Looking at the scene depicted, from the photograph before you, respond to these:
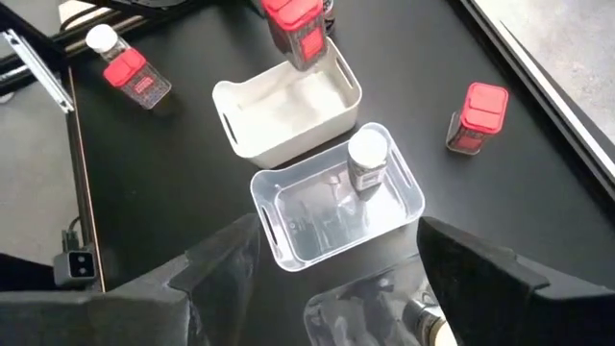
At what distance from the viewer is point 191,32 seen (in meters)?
0.62

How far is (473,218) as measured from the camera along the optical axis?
16.93 inches

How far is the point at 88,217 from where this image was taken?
52.8 centimetres

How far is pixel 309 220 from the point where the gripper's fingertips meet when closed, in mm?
361

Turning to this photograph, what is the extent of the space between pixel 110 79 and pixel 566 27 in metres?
1.81

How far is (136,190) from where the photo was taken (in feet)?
1.73

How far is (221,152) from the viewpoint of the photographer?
526 millimetres

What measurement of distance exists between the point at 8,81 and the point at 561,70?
1872 mm

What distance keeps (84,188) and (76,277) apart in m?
0.16

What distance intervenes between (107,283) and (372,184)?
0.44 metres

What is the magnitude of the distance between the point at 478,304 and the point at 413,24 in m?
0.57

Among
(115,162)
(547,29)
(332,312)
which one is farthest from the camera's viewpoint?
(547,29)

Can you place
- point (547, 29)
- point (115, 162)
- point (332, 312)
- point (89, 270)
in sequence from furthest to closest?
point (547, 29)
point (115, 162)
point (89, 270)
point (332, 312)

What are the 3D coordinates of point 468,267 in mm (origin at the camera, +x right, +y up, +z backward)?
(39, -23, -77)

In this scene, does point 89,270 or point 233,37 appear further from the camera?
point 233,37

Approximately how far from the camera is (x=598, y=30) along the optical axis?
4.492ft

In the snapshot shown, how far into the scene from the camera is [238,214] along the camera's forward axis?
1.596ft

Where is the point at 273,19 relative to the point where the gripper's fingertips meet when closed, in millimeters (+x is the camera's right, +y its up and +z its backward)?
(-49, 174, -201)

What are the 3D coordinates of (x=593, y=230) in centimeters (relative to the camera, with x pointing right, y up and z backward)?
(36.7, -7.2, -40.0)

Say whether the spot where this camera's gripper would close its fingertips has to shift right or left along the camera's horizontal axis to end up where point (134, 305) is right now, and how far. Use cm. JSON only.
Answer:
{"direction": "left", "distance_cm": 3.5}

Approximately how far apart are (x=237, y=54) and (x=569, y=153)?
55.9cm

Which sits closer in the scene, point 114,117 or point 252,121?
point 252,121

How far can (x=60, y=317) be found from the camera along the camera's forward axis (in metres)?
0.03

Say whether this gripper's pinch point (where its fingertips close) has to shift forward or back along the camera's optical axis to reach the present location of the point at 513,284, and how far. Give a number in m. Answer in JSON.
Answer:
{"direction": "back", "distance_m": 0.047}

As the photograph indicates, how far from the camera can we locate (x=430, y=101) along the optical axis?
494 millimetres

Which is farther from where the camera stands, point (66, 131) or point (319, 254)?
point (66, 131)

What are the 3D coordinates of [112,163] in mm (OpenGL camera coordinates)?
(-356, 19, -552)
